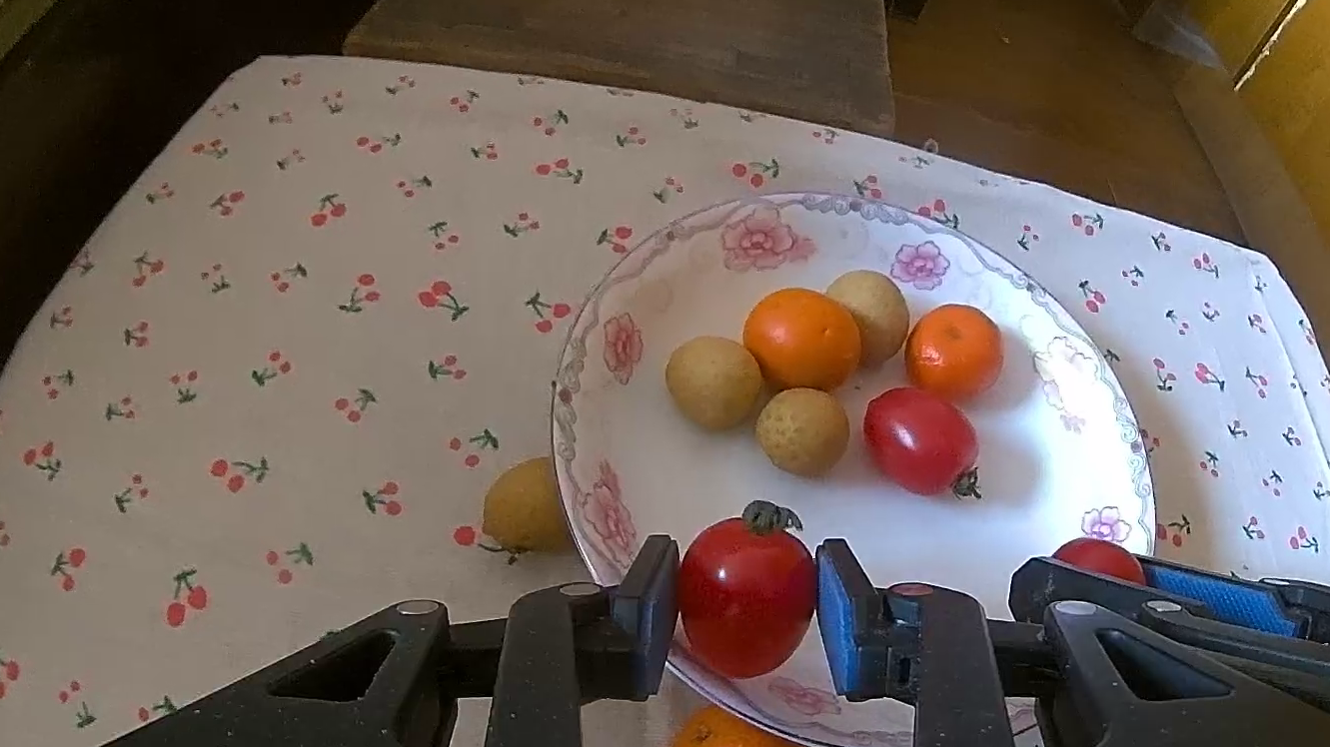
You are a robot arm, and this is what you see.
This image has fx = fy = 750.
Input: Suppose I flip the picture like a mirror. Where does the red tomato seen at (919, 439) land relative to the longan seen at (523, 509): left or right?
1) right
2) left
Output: 2)
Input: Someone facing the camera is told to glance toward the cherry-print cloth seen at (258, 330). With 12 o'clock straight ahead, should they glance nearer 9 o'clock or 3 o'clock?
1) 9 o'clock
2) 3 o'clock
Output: 2)
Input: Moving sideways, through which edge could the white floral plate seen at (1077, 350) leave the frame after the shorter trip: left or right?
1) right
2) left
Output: 1)
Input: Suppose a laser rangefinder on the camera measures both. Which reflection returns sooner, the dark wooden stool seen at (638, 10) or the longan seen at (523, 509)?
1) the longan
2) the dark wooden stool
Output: 1)
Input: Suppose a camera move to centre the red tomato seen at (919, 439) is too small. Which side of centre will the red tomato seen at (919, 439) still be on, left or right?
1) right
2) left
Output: 1)
